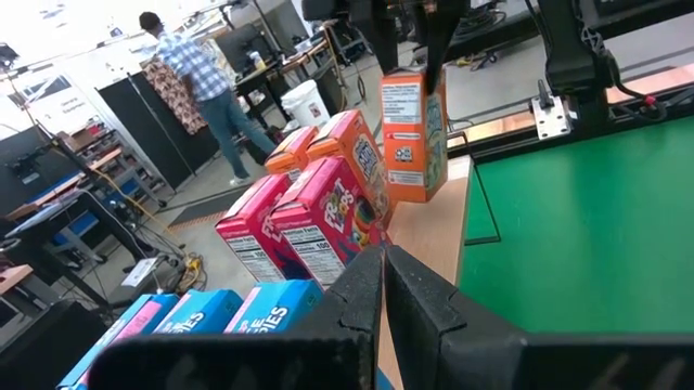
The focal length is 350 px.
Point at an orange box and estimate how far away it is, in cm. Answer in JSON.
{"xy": [415, 120], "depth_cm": 31.2}
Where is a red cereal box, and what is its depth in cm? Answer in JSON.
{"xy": [256, 242], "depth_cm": 29.4}
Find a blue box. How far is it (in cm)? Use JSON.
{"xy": [278, 303], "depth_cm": 16.9}
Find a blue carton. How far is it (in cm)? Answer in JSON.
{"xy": [203, 312], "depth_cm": 19.4}
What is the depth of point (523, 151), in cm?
65.5
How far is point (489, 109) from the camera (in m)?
2.890
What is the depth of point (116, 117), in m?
4.516
